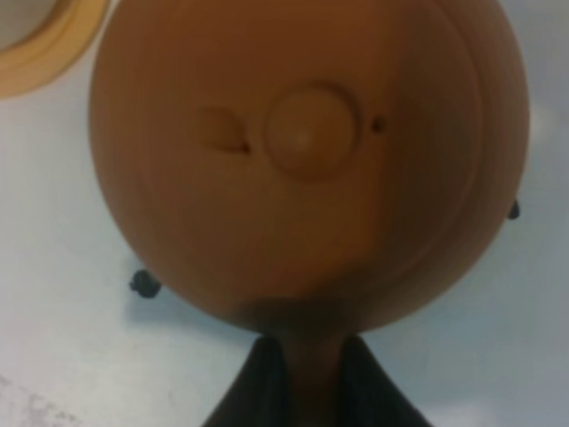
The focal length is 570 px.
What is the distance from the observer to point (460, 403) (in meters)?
0.17

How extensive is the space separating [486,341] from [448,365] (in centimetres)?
1.3

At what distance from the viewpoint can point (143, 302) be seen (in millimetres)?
163

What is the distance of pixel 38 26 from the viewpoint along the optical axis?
15.6 cm

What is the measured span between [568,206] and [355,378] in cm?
10.6

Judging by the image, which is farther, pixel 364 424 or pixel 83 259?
pixel 83 259

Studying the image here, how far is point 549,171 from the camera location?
6.61 inches

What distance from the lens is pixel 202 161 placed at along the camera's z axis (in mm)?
128

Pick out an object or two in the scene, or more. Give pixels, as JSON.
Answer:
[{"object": "brown teapot", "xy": [306, 151]}]

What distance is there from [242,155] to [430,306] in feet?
0.25

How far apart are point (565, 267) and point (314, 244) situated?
0.09 metres

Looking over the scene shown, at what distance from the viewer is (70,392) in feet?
0.54

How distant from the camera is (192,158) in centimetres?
12.8

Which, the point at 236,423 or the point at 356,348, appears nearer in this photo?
the point at 236,423

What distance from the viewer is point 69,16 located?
157 millimetres

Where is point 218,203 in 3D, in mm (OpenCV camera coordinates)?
(-15, -2, 128)

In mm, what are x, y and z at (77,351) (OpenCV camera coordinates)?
(-59, 39, 163)

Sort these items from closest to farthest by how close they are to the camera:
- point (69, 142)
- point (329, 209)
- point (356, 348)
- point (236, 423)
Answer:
point (236, 423) < point (356, 348) < point (329, 209) < point (69, 142)
